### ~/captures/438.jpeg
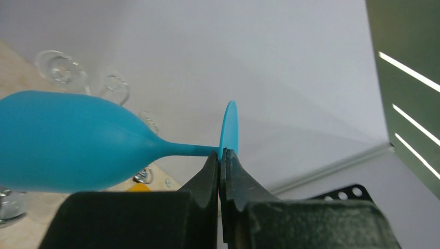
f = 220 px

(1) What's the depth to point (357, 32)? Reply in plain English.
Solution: Approximately 68 cm.
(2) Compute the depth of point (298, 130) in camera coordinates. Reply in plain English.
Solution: It's 92 cm away.
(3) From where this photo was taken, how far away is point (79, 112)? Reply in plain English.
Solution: The camera is 13 cm from point (79, 112).
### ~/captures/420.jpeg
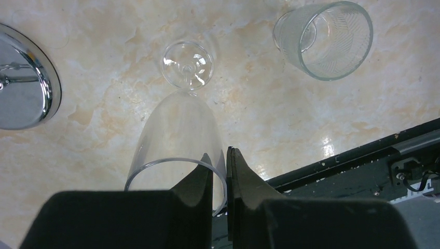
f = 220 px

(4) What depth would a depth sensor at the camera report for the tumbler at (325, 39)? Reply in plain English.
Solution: I'd say 30 cm.
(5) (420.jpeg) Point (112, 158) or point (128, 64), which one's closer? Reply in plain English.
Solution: That would be point (128, 64).
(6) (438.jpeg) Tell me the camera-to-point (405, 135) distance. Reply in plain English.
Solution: Roughly 98 cm from the viewpoint.
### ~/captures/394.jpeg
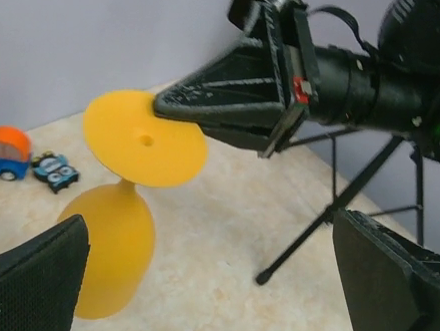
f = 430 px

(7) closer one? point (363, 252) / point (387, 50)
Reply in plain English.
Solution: Looks like point (363, 252).
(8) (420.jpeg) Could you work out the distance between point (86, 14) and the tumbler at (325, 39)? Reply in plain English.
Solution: Around 31 cm, point to point.
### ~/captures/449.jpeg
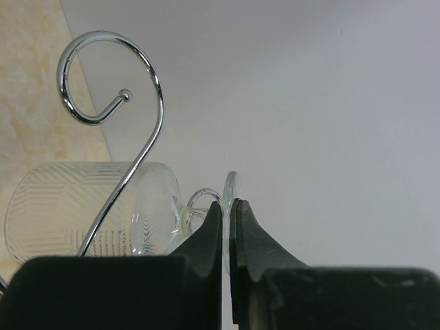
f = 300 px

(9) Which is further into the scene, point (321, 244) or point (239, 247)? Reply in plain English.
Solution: It would be point (321, 244).
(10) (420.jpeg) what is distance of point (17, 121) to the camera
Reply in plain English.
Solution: Point (17, 121) sits about 32 cm away.
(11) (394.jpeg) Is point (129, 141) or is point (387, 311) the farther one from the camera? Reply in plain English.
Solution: Point (129, 141) sits farther back.
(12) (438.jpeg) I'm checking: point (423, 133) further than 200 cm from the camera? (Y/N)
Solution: N
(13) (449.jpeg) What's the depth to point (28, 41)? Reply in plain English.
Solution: The camera is 42 cm from point (28, 41).
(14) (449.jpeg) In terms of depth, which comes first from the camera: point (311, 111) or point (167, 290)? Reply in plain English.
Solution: Point (167, 290) is nearer the lens.
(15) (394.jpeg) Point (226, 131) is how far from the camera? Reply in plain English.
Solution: Its depth is about 29 cm.
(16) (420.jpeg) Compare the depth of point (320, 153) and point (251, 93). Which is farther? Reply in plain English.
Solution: It's point (320, 153).
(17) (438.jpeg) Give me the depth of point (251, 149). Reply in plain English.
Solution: Somewhere near 98 cm.
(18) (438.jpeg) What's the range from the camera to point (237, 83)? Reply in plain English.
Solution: Point (237, 83) sits about 77 cm away.
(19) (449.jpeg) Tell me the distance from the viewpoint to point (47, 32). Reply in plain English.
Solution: I'd estimate 44 cm.
